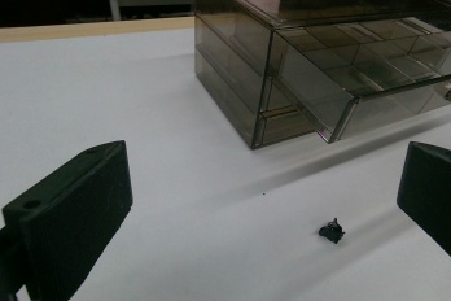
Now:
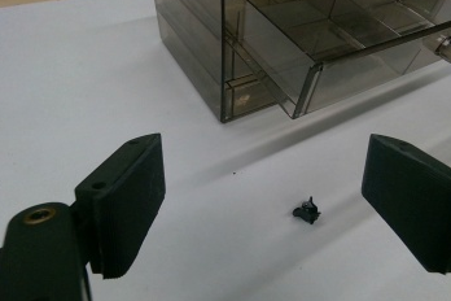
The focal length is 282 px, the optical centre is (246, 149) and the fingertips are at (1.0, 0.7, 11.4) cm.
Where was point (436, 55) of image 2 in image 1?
[445, 99]
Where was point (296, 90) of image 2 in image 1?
[331, 120]
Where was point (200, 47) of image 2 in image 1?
[237, 82]
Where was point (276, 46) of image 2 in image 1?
[313, 83]
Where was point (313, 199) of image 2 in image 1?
[338, 220]
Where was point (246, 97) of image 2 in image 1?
[276, 128]
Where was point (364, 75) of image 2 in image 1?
[387, 112]
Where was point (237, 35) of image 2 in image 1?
[277, 73]
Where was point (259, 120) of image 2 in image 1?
[287, 148]
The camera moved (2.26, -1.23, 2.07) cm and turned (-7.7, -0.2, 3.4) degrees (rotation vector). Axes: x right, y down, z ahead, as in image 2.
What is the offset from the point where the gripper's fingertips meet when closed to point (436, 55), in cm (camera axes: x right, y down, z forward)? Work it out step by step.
Match in image 1: (445, 99)
Lens distortion: small
Corrected for the turn = (445, 99) rotated by (7.7, 0.2, -3.4) degrees = (449, 46)
Disparity in x = 449 - 436 = 13 px
Pixels from centre = 449 - 246 = 203 px
Depth = (focal length * move right - pixels from centre * move ahead) / disparity = (282 * 2.26 - 203 * 2.07) / 13 = (637.32 - 420.21) / 13 = 217.11 / 13 = 16.7 cm
Right of the camera: about 11.4 cm
Down from the camera: about -5.6 cm
Offset = (right, down, depth) - fingertips = (11.4, -5.6, 16.7) - (1.0, 0.7, 11.4) = (10.4, -6.3, 5.3) cm
Would closing now pinch that exact spot? no
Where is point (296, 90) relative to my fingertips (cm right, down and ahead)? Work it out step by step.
Match in image 1: (331, 120)
Lens distortion: small
Corrected for the turn = (331, 120) rotated by (7.7, 0.2, -3.4) degrees = (331, 76)
Disparity in x = 331 - 296 = 35 px
Pixels from centre = 331 - 246 = 85 px
Depth = (focal length * move right - pixels from centre * move ahead) / disparity = (282 * 2.26 - 85 * 2.07) / 35 = (637.32 - 175.95) / 35 = 461.37 / 35 = 13.2 cm
Right of the camera = (x - centre x) * depth / focal length = (296 - 246) * 13.2 / 282 = 2.3 cm
Down from the camera = (y - centre y) * depth / focal length = (90 - 149) * 13.2 / 282 = -2.8 cm
Offset = (right, down, depth) - fingertips = (2.3, -2.8, 13.2) - (1.0, 0.7, 11.4) = (1.3, -3.5, 1.8) cm
Would closing now pinch that exact spot? no
